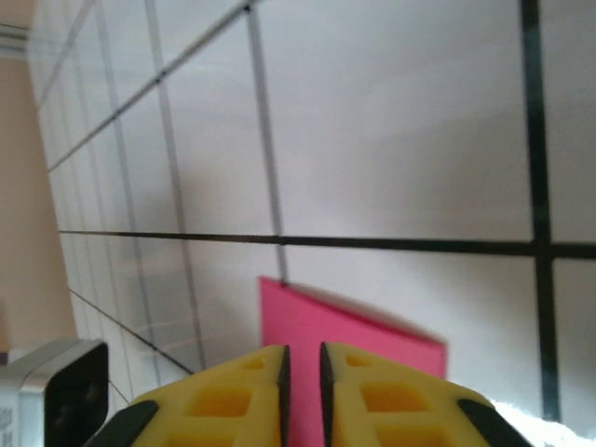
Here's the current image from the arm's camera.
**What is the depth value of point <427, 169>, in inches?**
That's 4.1 in.

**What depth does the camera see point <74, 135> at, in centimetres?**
Approximately 42.5 cm.

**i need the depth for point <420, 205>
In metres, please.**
It's about 0.107 m away.

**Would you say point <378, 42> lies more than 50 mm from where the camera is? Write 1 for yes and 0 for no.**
1

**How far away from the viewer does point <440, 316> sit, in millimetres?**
About 108 mm from the camera.

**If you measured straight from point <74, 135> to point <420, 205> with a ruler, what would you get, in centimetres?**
Best guess: 44.5 cm.

